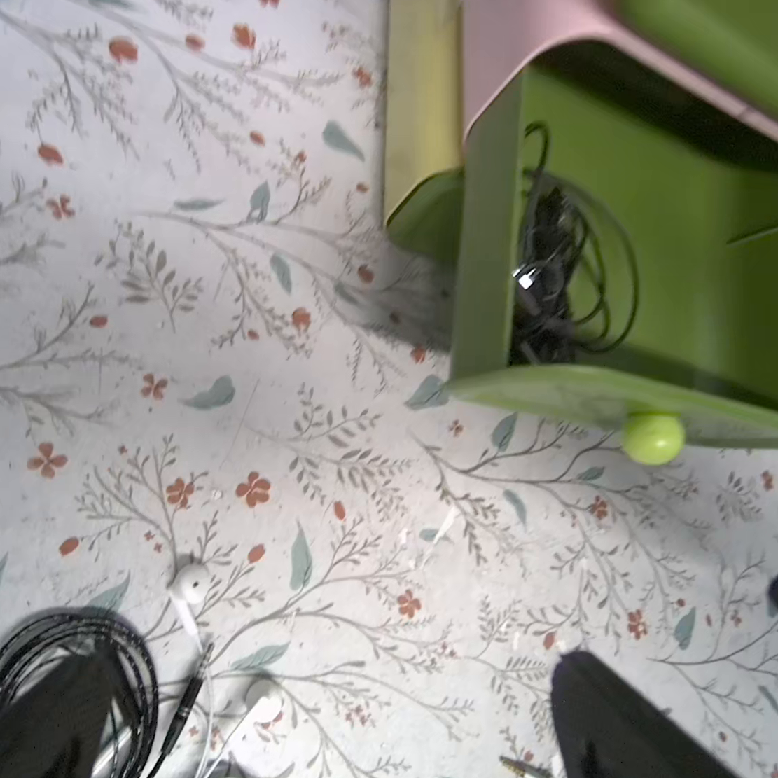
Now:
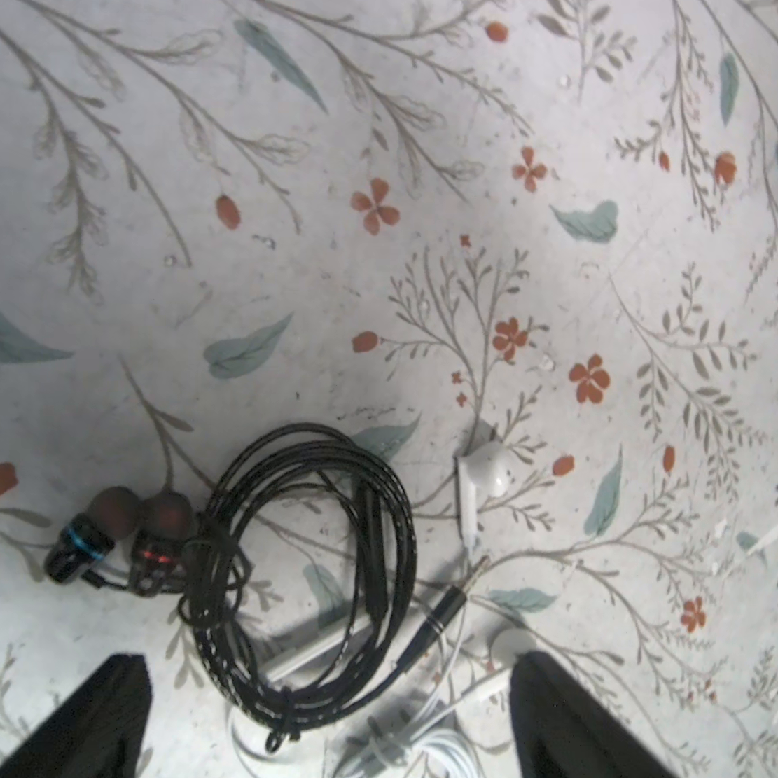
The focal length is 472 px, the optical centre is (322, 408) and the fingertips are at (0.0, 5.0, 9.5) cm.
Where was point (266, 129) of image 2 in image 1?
out of view
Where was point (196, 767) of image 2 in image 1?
out of view
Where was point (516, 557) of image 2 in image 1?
[244, 631]
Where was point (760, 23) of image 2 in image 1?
[289, 227]
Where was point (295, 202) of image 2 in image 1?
out of view
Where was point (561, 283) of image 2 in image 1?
[207, 441]
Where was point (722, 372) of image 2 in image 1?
[356, 437]
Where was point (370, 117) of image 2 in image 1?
[24, 411]
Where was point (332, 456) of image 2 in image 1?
[68, 632]
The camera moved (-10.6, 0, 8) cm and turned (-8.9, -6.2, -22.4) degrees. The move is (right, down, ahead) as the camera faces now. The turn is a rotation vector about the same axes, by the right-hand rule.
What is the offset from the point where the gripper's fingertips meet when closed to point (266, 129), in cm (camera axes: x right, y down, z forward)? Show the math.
Match in image 1: out of view, so can't triangulate
Estimated depth ≈ 12.3 cm
Right of the camera ≈ -1.5 cm
Down from the camera ≈ -6.8 cm
From the fingertips = (right, down, depth) − fingertips = (-1.5, -6.8, 12.3) − (0.0, 5.0, 9.5) = (-1.5, -11.8, 2.8) cm
Between the fingers? no
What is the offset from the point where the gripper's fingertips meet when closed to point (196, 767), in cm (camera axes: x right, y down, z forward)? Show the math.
Match in image 1: out of view, so can't triangulate
Estimated depth ≈ 13.1 cm
Right of the camera ≈ -3.5 cm
Down from the camera ≈ 9.3 cm
From the fingertips = (right, down, depth) − fingertips = (-3.5, 9.3, 13.1) − (0.0, 5.0, 9.5) = (-3.5, 4.3, 3.6) cm
Between the fingers? no
